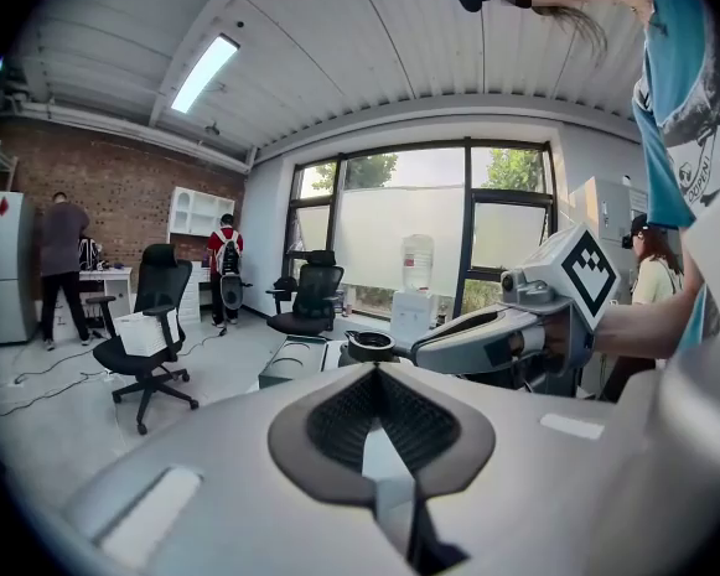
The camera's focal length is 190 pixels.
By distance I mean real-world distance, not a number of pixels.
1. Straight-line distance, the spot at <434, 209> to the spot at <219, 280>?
2.82 m
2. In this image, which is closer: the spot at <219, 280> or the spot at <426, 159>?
the spot at <426, 159>
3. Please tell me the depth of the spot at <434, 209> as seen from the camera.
1.82 m
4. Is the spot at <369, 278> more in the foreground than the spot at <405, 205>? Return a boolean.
false
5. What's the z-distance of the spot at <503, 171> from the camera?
1.43 m
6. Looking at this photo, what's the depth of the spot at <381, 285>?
2.23 m
